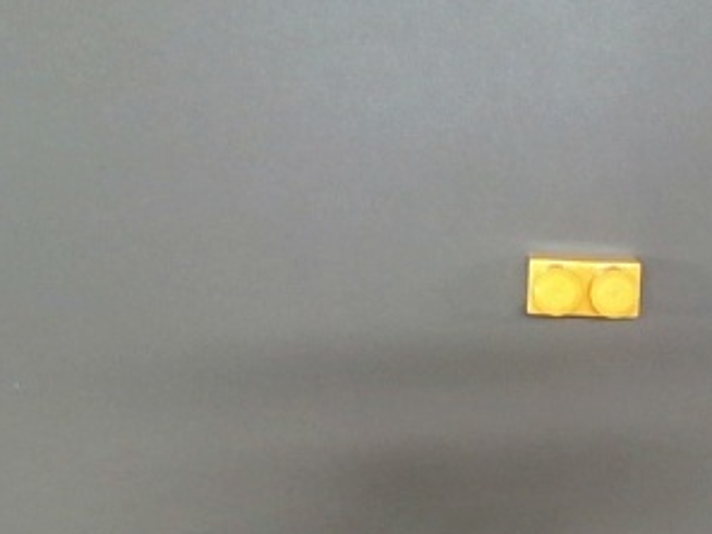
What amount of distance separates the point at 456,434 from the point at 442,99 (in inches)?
7.93

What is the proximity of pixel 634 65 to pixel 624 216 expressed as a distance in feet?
0.288

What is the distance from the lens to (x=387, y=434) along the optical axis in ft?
1.867

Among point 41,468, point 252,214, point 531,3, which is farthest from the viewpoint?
point 41,468

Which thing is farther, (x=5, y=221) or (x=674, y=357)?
(x=5, y=221)

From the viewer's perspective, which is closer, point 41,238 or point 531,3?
point 531,3

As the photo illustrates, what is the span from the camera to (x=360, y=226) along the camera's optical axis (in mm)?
556

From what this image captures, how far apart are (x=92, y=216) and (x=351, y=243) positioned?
15.5 centimetres

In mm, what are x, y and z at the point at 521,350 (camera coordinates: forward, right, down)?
(551, 100, 50)

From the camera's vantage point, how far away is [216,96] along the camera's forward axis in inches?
22.01

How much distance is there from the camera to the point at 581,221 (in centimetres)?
53.6

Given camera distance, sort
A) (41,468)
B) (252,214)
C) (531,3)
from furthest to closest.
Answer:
1. (41,468)
2. (252,214)
3. (531,3)

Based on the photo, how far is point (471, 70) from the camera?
53.5cm

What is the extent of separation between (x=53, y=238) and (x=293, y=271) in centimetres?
14.5

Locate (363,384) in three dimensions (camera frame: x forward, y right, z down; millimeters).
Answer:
(567, 6, 71)

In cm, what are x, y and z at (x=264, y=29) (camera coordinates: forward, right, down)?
(55.0, -5.1, -13.7)

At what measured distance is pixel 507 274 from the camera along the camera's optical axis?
54.6cm

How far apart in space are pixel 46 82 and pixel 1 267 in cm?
11.4

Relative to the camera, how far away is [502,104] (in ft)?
1.755

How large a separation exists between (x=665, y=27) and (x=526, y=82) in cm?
8.6

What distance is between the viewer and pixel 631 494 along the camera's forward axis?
552 millimetres

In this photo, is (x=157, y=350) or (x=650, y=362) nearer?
(x=650, y=362)

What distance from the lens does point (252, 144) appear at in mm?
559
